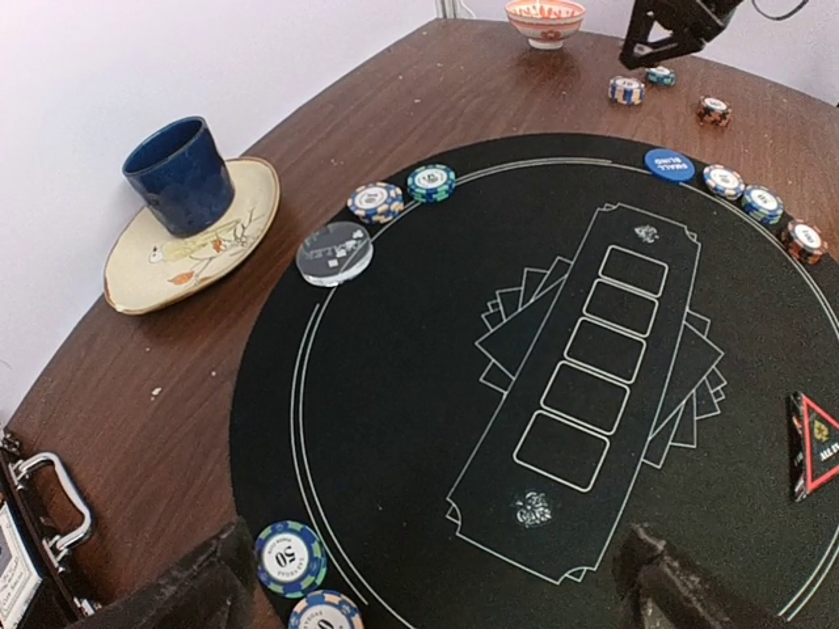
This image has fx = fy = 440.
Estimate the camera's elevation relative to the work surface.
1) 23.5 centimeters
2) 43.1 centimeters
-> 1)
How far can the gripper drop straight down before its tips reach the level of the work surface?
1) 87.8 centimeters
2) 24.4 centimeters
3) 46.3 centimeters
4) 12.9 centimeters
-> 4)
